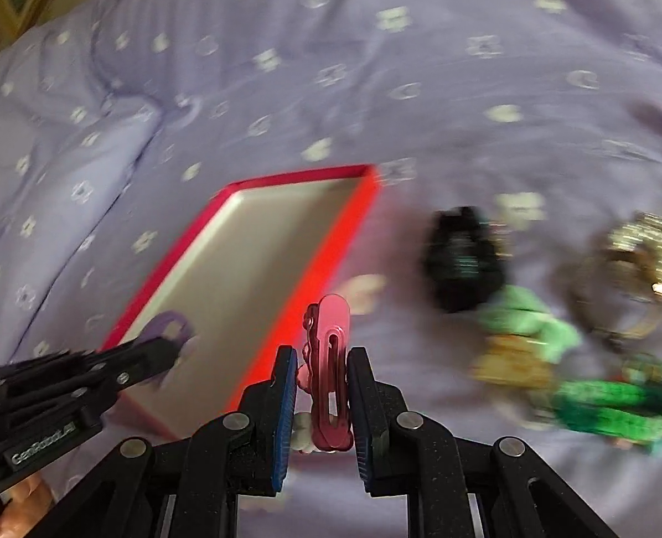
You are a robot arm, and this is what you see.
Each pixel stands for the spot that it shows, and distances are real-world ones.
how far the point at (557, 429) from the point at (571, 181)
7.9 in
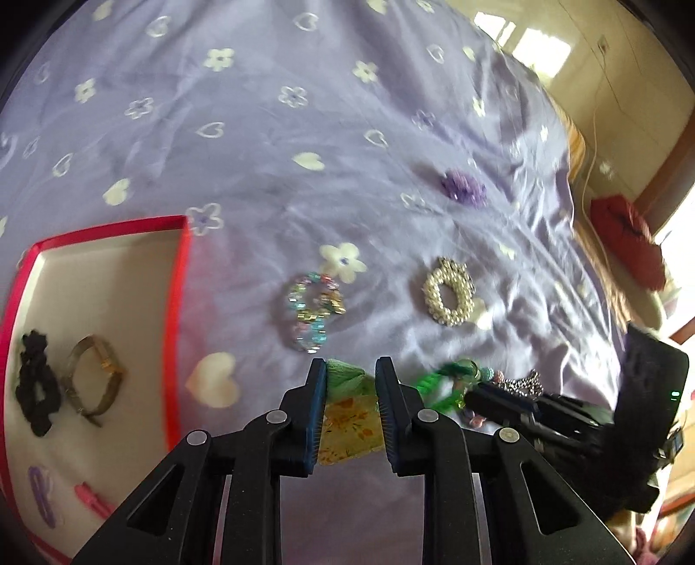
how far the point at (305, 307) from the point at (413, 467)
6.1 in
